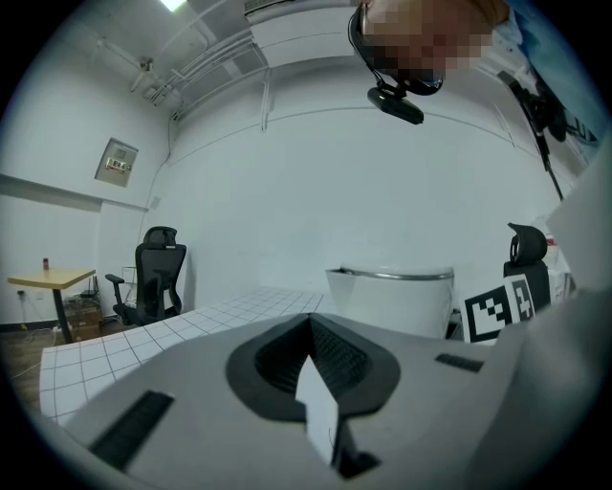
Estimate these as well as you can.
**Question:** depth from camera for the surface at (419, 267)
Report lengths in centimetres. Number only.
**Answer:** 72.4

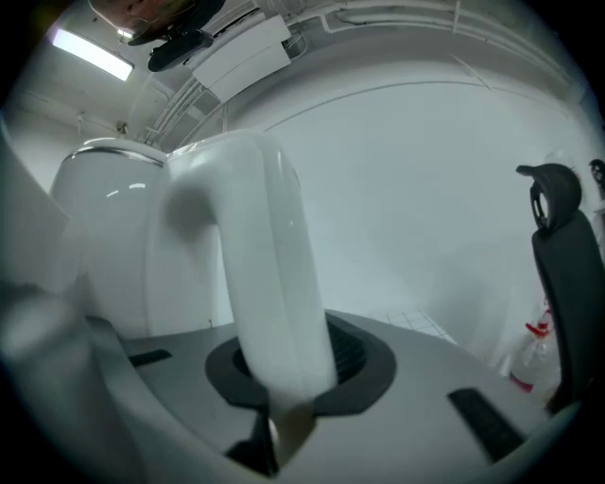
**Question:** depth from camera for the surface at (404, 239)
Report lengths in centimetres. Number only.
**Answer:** 56.0

